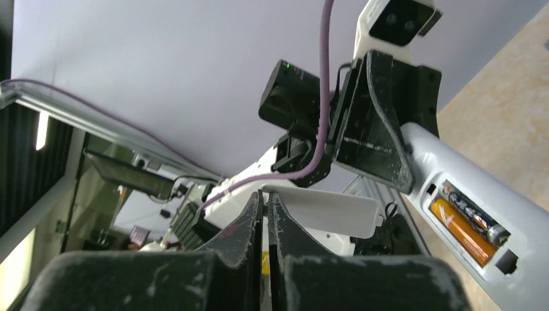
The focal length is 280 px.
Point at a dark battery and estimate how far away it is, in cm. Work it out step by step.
Location: (492, 231)
Edges: (440, 187), (504, 241)
Apparent size = sqrt((504 - 440)**2 + (241 - 187)**2) = 84 px
True size ~ 4.2 cm
Distance from the camera = focal length * true size / apparent size = 280 * 4.2 / 84 = 14.0 cm
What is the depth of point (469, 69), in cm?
64.4
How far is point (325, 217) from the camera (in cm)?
14.1
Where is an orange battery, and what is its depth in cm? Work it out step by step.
Location: (481, 249)
Edges: (433, 202), (490, 259)
Apparent size = sqrt((490 - 433)**2 + (259 - 202)**2) = 81 px
True size ~ 4.1 cm
Distance from the camera = focal length * true size / apparent size = 280 * 4.1 / 81 = 14.2 cm
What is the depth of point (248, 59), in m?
0.644
